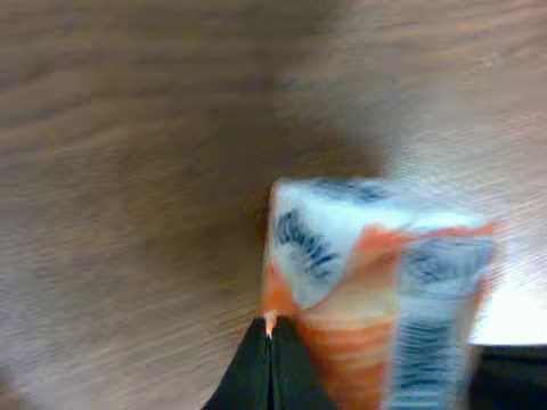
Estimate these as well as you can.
Tell me the distance from the viewpoint to the point at (523, 172). Report lengths in millimeters. -> 148 mm.
which one closer to camera, the point at (507, 224) or the point at (372, 289)? -> The point at (372, 289).
The point at (5, 305) — depth? Report lengths in millimeters. -> 90 mm.
Could you estimate how far the point at (174, 133) is from the camera? Report lengths in millimeters. -> 96 mm.
Which one's nearer, the point at (498, 27) or the point at (99, 56)? -> The point at (99, 56).
How far are the point at (523, 172) and the point at (99, 56) from each other? Report lengths in millimeters. -> 157 mm.
